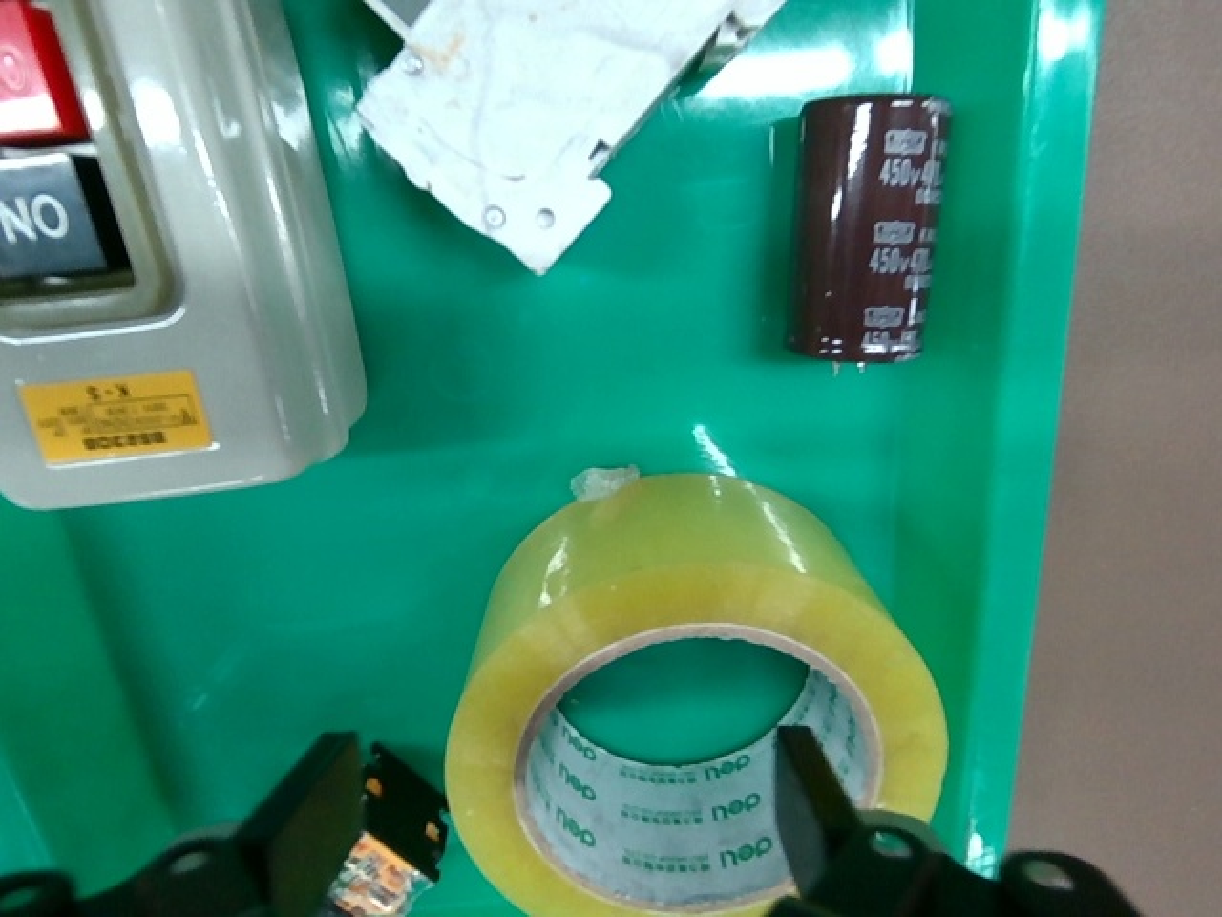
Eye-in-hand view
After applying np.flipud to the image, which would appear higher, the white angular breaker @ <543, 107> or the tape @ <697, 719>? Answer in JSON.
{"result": "the tape"}
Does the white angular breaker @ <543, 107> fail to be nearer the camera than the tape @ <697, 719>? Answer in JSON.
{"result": "no"}
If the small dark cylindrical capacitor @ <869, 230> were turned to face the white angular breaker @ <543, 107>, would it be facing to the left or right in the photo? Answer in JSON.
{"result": "left"}
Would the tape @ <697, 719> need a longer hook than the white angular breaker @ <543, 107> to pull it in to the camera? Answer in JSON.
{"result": "yes"}
